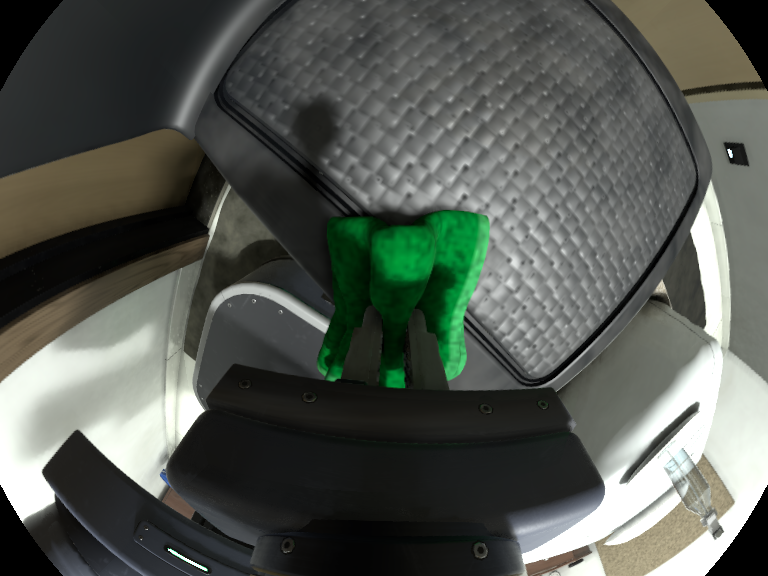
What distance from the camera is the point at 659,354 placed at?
0.227 meters

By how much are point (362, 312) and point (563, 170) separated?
0.165 m

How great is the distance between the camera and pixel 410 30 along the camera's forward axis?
0.105 meters

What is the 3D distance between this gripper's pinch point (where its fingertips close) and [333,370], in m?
0.053

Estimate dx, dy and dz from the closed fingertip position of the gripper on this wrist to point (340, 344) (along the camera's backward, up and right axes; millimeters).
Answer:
(-6, -17, -35)

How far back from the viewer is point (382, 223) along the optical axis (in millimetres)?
130

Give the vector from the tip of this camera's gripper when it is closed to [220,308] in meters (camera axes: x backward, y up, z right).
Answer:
(-0.231, -0.015, -0.293)

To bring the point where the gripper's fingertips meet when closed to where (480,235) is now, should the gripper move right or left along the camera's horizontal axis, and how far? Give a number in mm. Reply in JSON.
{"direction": "right", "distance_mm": 47}

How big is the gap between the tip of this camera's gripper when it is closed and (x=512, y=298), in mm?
84

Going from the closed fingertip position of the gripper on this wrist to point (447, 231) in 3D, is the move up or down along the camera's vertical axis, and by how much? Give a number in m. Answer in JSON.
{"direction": "up", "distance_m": 0.051}

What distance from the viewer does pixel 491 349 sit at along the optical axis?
0.185 metres

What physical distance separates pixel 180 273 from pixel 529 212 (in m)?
0.755

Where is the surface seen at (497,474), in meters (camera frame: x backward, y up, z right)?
(-0.044, -0.042, 0.026)

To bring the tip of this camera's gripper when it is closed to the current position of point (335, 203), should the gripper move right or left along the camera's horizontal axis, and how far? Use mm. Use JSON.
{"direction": "left", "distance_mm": 36}

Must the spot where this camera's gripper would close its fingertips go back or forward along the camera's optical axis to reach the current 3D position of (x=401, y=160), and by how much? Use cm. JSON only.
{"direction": "back", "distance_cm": 2.5}

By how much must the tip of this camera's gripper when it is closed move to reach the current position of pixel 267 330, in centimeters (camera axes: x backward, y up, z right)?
(-24.0, -5.1, -20.1)

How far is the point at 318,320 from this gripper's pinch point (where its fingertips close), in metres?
0.256

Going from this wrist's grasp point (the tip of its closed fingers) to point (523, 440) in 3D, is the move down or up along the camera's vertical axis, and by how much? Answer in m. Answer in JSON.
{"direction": "down", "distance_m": 0.020}

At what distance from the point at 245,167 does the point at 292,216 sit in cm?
4.9

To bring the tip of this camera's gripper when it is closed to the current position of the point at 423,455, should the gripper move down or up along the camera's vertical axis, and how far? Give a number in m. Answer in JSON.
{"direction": "down", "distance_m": 0.018}
